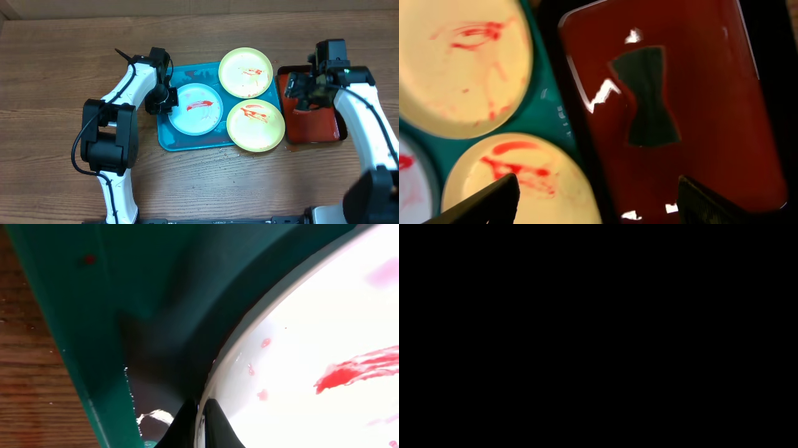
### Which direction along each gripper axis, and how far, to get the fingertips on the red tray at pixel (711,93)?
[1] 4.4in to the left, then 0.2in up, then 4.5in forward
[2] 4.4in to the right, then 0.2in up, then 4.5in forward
2

